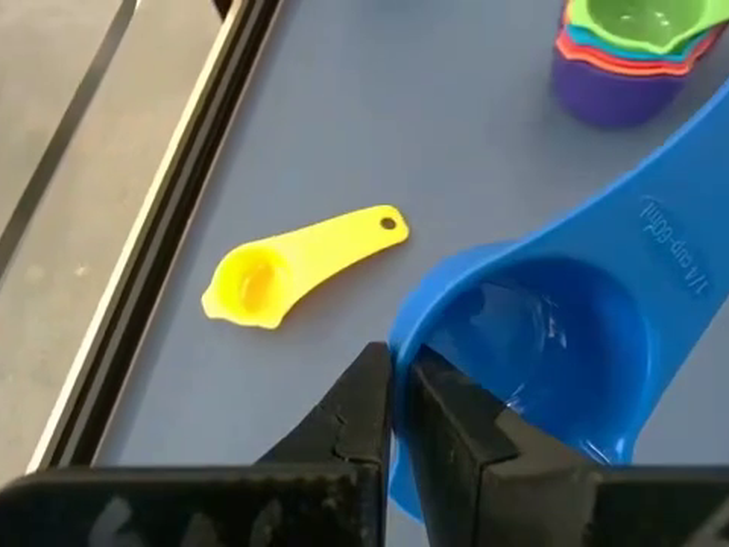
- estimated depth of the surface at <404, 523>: 10.6in.
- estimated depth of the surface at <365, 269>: 12.4in.
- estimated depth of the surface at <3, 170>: 62.0in.
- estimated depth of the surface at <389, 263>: 12.4in.
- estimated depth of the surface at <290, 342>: 12.1in.
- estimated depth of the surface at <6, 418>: 50.9in.
